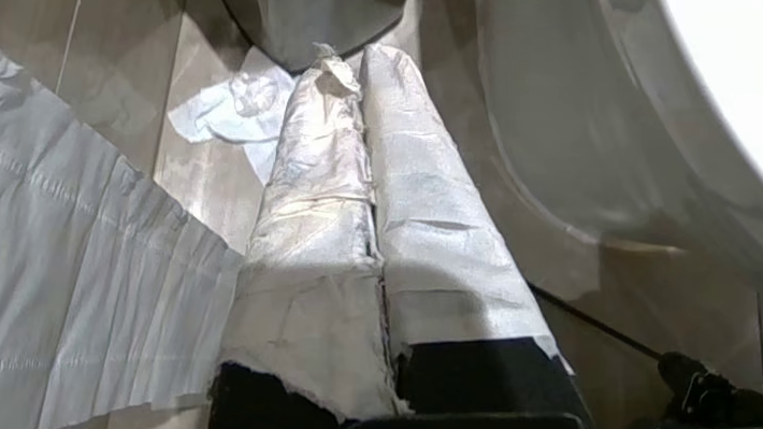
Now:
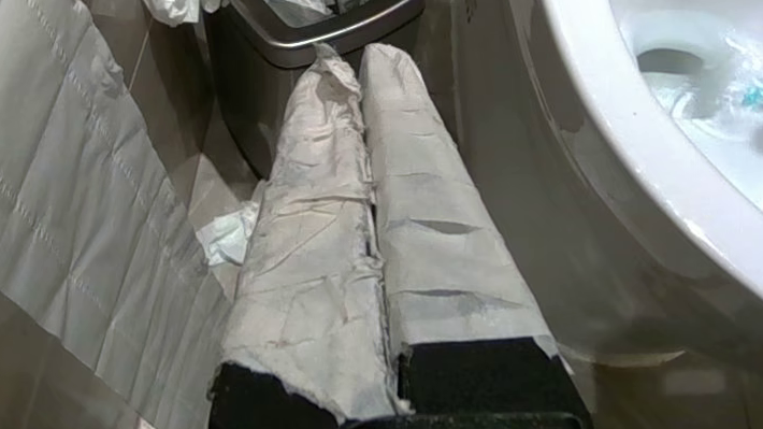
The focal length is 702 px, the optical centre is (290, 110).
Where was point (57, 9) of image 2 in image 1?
out of view
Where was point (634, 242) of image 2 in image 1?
[708, 195]
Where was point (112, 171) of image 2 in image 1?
[29, 200]
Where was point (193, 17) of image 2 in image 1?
out of view
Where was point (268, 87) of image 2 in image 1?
out of view
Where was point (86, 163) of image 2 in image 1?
out of view
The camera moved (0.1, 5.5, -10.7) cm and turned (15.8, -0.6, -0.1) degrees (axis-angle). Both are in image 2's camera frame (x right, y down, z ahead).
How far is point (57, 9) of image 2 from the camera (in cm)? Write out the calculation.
Same point in image 1: out of view, so can't triangulate
Estimated depth ≈ 23.8 cm
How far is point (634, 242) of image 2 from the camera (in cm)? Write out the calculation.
Same point in image 1: (708, 195)
Lens distortion: small
Corrected for the turn = (708, 195) rotated by (-15.8, 0.6, 0.1) degrees = (750, 406)
Parallax in y = 406 - 242 = 164 px
Pixels from centre = 406 - 110 = 296 px
Depth = (focal length * move down - pixels from centre * move ahead) / parallax = (702 * 5.5 - 296 * (-10.7)) / 164 = (3861 - (-3167.2)) / 164 = 7028.2 / 164 = 42.9 cm
